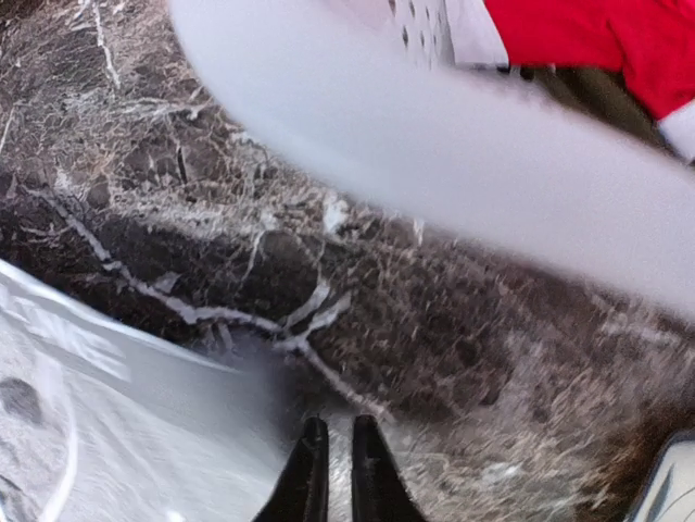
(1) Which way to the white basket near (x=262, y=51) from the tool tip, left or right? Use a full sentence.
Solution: For alignment with the white basket near (x=262, y=51), the direction of travel is left.
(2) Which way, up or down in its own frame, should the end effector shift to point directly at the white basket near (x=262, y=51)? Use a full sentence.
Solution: In the gripper frame, pointing straight at the white basket near (x=262, y=51) requires the gripper to move up.
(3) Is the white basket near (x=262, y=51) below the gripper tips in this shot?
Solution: No.
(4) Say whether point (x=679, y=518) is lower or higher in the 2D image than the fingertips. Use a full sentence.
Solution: Point (x=679, y=518) is lower in the 2D image.
